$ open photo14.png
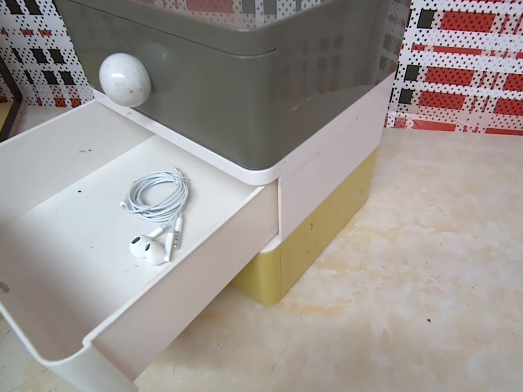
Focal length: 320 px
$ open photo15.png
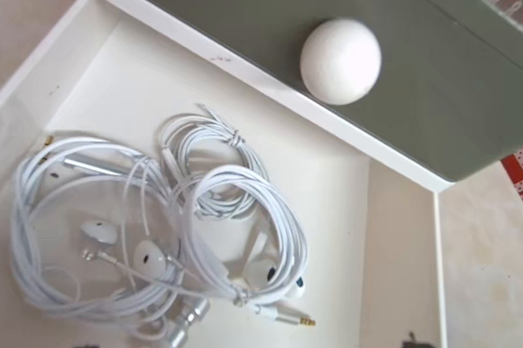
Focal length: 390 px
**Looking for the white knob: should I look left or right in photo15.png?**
right

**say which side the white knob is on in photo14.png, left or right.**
left

